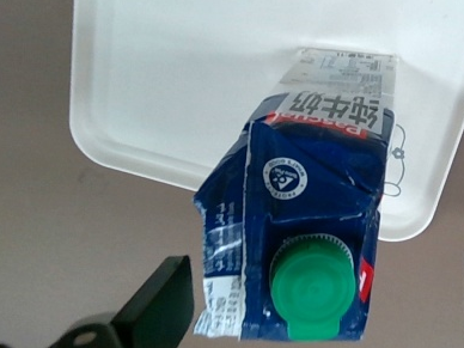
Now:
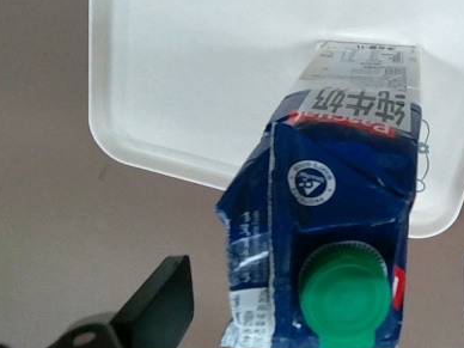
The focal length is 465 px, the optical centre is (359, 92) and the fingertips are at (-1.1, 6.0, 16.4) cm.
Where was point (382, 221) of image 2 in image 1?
[350, 215]
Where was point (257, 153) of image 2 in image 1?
[235, 149]
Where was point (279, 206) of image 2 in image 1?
[253, 198]
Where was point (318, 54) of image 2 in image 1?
[299, 60]
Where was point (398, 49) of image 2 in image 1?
[376, 58]
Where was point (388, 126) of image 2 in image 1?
[360, 128]
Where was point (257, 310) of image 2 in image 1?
[229, 297]
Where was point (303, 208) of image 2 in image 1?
[276, 201]
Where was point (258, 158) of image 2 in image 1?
[236, 154]
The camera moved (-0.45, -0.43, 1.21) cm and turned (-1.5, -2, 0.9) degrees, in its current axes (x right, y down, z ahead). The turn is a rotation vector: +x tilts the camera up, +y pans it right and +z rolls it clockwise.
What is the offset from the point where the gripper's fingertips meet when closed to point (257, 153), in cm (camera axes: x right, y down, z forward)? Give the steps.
Same point in image 1: (235, 149)
Lens distortion: small
With the camera's turn undone = (235, 149) rotated by (1.5, 2, -0.9) degrees = (253, 138)
Parallax in y = 138 - 153 = -15 px
Pixels from centre = 138 - 92 = 46 px
Depth = (focal length × move down - pixels from centre × move ahead) / parallax = (465 × (-0.43) - 46 × 1.21) / (-15) = (-199.95 - 55.66) / (-15) = -255.61 / (-15) = 17.0 cm
Right of the camera = (x - centre x) × depth / focal length = (257 - 359) × 17.0 / 465 = -3.7 cm
Down from the camera = (y - centre y) × depth / focal length = (153 - 92) × 17.0 / 465 = 2.2 cm
Offset = (right, down, depth) - fingertips = (-3.7, 2.2, 17.0) - (-1.1, 6.0, 16.4) = (-2.6, -3.8, 0.6) cm
Between the fingers? no
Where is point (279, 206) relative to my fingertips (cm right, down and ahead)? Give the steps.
Same point in image 1: (253, 198)
Lens distortion: small
With the camera's turn undone = (253, 198) rotated by (1.5, 2, -0.9) degrees = (272, 186)
Parallax in y = 186 - 206 = -20 px
Pixels from centre = 186 - 92 = 94 px
Depth = (focal length × move down - pixels from centre × move ahead) / parallax = (465 × (-0.43) - 94 × 1.21) / (-20) = (-199.95 - 113.74) / (-20) = -313.69 / (-20) = 15.7 cm
Right of the camera = (x - centre x) × depth / focal length = (279 - 359) × 15.7 / 465 = -2.7 cm
Down from the camera = (y - centre y) × depth / focal length = (206 - 92) × 15.7 / 465 = 3.8 cm
Offset = (right, down, depth) - fingertips = (-2.7, 3.8, 15.7) - (-1.1, 6.0, 16.4) = (-1.6, -2.2, -0.7) cm
Between the fingers? no
